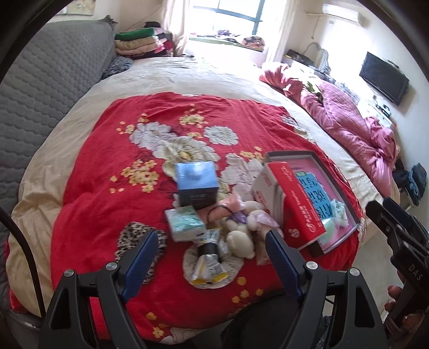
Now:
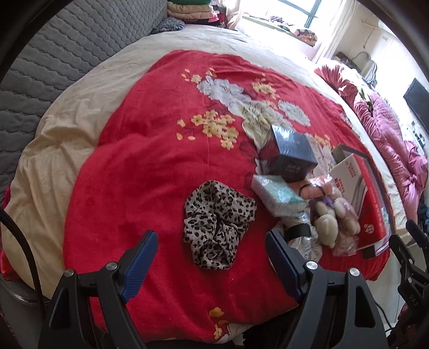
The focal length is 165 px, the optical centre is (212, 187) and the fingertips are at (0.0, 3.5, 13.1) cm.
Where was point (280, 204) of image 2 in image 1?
[175, 233]
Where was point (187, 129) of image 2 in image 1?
[118, 182]
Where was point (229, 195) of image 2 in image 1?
[143, 231]
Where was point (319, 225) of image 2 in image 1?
[227, 241]
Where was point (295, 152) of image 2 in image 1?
[194, 183]
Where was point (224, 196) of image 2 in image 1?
[139, 232]
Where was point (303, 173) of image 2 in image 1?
[213, 197]
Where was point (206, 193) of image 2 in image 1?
[130, 232]
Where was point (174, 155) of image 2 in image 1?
[108, 207]
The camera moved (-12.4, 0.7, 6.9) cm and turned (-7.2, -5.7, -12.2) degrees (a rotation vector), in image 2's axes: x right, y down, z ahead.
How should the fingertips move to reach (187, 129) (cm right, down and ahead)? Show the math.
In image 1: (118, 182)
Lens distortion: too large to triangulate
Estimated depth: about 27.0 cm
Right of the camera: about -4.5 cm
Down from the camera: about -10.0 cm
From the fingertips = (right, down, depth) - fingertips = (-4.5, -10.0, 27.0) - (0.0, 3.5, 13.1) = (-4.5, -13.5, 13.9) cm
Between the fingers? no
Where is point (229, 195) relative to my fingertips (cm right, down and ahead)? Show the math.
In image 1: (143, 231)
Lens distortion: too large to triangulate
Estimated depth: about 21.1 cm
Right of the camera = (x - centre x) * depth / focal length = (229 - 212) * 21.1 / 165 = 2.2 cm
Down from the camera = (y - centre y) * depth / focal length = (195 - 187) * 21.1 / 165 = 1.0 cm
From the fingertips = (right, down, depth) - fingertips = (2.2, 1.0, 21.1) - (0.0, 3.5, 13.1) = (2.2, -2.5, 8.0) cm
Between the fingers? no
